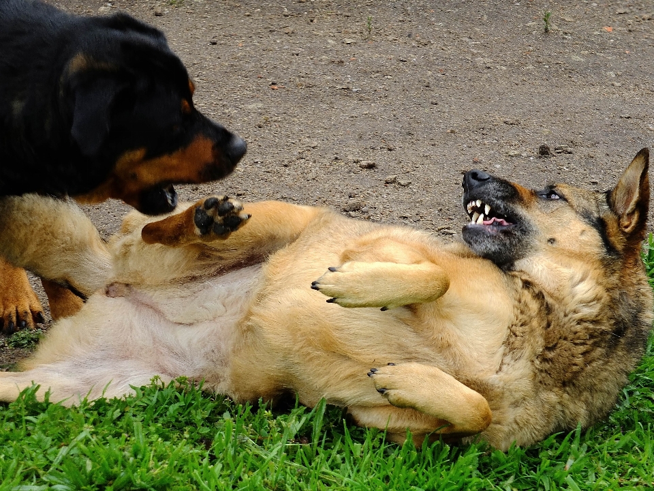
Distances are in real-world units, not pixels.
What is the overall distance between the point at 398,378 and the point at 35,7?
114 inches

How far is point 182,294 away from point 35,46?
1.65 metres

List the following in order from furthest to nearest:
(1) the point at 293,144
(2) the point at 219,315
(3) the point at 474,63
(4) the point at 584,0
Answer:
1. (4) the point at 584,0
2. (3) the point at 474,63
3. (1) the point at 293,144
4. (2) the point at 219,315

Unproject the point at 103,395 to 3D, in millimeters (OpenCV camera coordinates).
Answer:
(-1225, 818, 3650)

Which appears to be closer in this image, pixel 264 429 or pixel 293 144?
pixel 264 429

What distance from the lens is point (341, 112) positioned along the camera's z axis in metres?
7.12

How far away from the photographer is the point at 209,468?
117 inches

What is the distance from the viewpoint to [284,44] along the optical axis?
8164mm

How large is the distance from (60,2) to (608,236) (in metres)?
7.42

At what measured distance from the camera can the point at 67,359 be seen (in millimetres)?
3896

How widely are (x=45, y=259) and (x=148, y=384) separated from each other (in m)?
1.19

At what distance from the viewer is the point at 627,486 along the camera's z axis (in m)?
3.22

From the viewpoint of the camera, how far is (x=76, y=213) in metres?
4.34

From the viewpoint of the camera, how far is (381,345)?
11.1ft

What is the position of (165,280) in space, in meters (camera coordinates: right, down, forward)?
(-1.03, 0.22, 4.24)

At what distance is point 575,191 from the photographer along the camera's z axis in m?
4.14

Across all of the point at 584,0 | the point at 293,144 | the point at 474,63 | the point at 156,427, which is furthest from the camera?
the point at 584,0

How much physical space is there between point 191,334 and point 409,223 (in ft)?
7.83

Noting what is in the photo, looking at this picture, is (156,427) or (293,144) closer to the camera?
(156,427)

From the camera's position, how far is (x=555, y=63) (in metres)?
8.31

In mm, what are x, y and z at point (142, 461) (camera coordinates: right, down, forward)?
(-828, 965, 2984)

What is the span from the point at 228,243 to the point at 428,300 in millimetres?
1509

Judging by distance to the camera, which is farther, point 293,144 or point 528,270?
point 293,144
